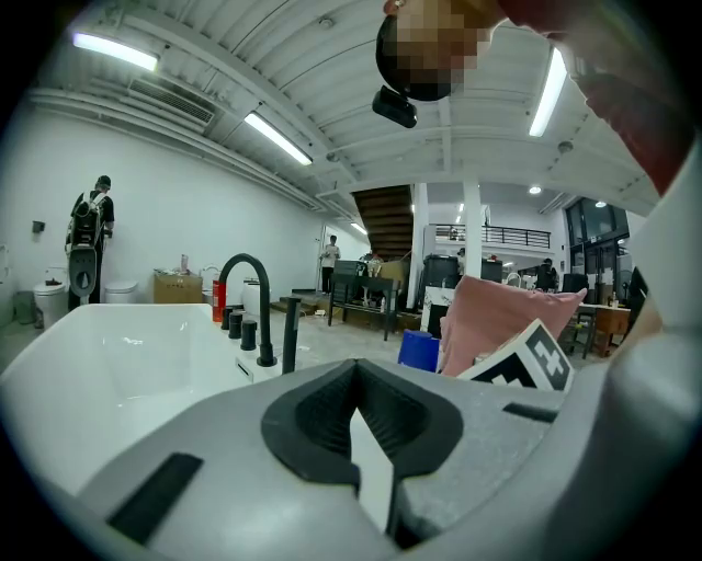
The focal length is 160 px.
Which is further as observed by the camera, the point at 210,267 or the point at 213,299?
the point at 210,267

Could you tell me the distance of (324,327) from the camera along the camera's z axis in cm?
249.6

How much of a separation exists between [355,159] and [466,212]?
2069 millimetres

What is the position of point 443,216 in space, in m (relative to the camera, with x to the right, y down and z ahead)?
(4.165, -2.859, 6.736)

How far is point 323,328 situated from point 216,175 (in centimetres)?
315.7

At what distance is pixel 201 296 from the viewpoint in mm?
1625

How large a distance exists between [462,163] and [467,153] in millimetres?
253

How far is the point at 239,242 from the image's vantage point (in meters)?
2.702

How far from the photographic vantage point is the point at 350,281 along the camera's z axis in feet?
8.012

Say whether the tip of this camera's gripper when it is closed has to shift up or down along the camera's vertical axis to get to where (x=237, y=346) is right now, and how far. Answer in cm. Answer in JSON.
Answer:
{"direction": "down", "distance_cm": 16.8}

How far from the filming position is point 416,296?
2825 millimetres

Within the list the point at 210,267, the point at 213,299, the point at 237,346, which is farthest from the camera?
the point at 210,267

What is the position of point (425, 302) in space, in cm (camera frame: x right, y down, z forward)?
(91.4, 30.6, 197.1)

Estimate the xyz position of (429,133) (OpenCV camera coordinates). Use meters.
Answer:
(1.046, -1.987, 1.690)

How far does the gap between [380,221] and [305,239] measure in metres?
1.973

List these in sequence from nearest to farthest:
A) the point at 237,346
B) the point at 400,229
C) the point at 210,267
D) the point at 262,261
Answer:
the point at 237,346 < the point at 210,267 < the point at 262,261 < the point at 400,229

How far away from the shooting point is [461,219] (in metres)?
6.476

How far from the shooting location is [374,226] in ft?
13.675

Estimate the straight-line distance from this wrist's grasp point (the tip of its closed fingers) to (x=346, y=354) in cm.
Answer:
169.9

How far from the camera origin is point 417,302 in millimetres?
2825

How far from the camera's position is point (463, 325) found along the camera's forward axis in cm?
63.4

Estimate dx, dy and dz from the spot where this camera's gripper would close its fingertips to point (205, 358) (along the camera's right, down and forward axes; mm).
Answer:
(-431, 179, 246)

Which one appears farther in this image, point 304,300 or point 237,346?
point 304,300

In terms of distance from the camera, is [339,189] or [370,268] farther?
[339,189]

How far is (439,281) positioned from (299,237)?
3.325m

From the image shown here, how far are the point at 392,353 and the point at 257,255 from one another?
302.0cm

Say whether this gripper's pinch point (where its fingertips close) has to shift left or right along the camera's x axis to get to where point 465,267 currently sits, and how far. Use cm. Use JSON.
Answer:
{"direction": "right", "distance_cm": 164.3}
